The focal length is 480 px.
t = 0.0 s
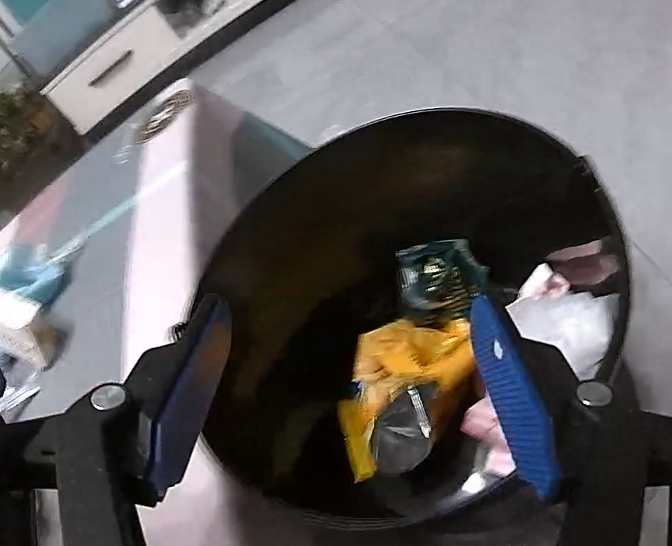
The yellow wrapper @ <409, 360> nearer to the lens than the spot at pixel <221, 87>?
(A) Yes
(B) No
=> (A)
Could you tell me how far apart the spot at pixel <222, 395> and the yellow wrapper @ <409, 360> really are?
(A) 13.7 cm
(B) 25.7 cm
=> (A)
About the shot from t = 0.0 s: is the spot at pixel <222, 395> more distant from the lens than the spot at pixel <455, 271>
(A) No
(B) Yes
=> (A)
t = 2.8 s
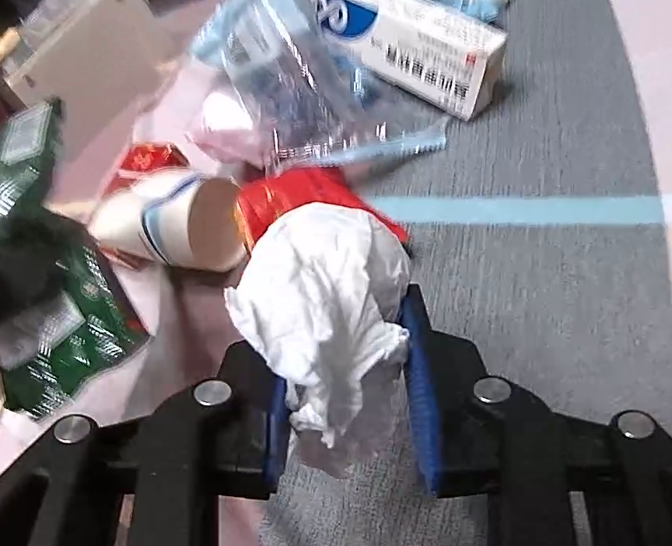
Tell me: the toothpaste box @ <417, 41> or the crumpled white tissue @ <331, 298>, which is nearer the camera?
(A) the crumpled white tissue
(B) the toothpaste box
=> (A)
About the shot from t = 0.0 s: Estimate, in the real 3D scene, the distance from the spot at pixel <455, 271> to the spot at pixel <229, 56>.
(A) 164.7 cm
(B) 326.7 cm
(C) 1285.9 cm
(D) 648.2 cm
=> (A)
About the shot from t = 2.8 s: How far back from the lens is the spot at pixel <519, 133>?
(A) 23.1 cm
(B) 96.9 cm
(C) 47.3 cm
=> (A)
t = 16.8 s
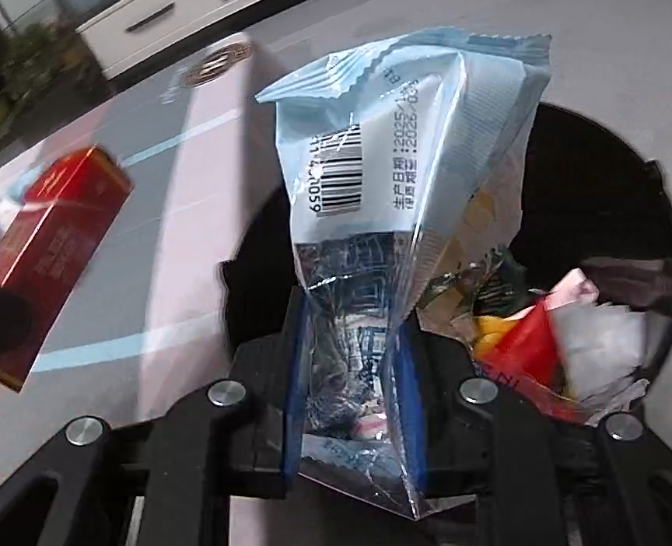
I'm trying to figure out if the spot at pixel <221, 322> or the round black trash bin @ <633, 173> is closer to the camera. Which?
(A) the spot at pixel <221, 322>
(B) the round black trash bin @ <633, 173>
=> (B)
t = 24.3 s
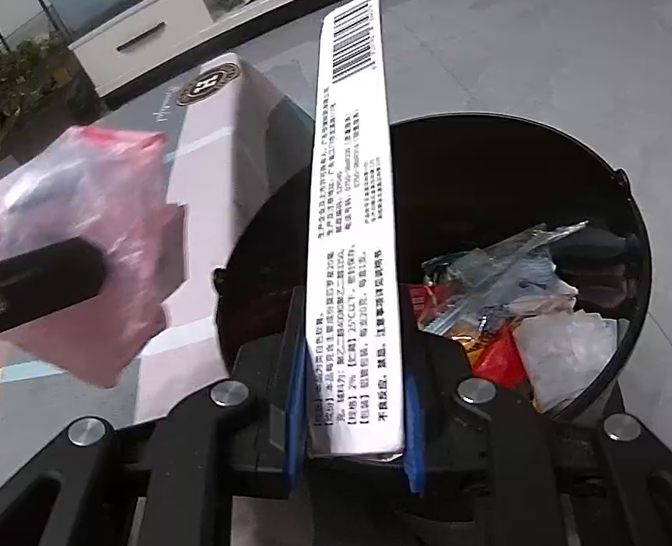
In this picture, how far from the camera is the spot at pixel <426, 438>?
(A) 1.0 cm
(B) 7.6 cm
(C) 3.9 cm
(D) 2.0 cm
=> (B)
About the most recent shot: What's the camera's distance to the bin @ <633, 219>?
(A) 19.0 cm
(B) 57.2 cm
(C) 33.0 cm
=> (A)
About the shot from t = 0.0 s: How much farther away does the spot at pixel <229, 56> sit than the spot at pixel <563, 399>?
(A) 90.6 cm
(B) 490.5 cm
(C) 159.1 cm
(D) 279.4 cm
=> (C)
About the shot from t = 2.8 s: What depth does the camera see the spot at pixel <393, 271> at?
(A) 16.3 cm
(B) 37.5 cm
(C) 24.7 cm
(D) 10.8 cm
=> (D)
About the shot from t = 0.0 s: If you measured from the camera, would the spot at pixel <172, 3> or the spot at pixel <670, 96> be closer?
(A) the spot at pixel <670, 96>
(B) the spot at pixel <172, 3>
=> (A)
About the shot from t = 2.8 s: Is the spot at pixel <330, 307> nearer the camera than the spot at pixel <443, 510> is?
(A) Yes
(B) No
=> (A)
